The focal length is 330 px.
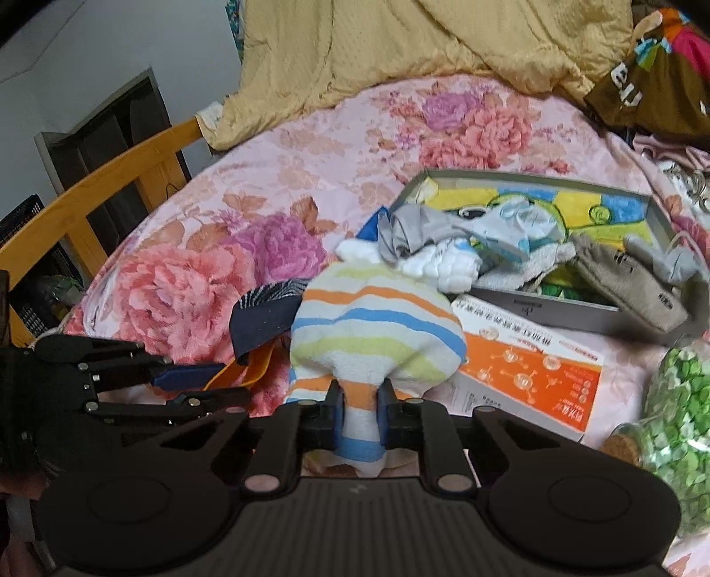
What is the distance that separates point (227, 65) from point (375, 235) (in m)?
1.278

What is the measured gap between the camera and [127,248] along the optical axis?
35.0 cm

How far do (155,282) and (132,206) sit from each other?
1.963 metres

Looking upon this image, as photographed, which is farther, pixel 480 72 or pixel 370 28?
pixel 370 28

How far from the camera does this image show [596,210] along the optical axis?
34.8cm

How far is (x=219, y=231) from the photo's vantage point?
362mm

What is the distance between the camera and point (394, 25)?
2.050 feet

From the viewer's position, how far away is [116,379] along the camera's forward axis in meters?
0.166

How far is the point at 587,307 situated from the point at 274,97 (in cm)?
88.8

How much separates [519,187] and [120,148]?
6.799 ft

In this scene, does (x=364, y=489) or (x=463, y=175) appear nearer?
(x=364, y=489)

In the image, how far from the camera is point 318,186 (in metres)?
0.477

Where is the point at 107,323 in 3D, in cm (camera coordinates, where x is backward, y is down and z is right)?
(-24.3, 1.5, -23.8)

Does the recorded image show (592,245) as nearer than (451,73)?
Yes

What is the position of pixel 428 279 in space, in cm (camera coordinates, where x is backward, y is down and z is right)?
(-25.1, -2.2, 5.3)

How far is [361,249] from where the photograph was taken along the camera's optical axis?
283mm

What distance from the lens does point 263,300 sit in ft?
0.743
